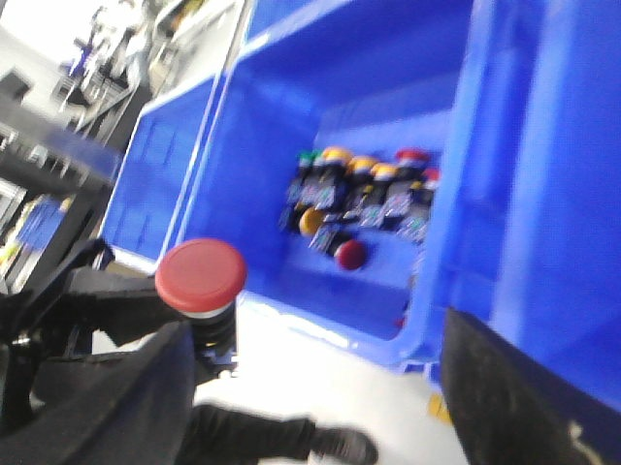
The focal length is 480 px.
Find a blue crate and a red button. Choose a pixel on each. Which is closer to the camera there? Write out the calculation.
Blue crate: pixel (370, 77), depth ≈ 59.9 cm
Red button: pixel (201, 275), depth ≈ 20.9 cm
Depths: 20.9 < 59.9
Closer to the camera: red button
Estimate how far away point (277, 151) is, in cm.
69.8
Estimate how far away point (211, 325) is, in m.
0.22
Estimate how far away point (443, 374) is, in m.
0.12
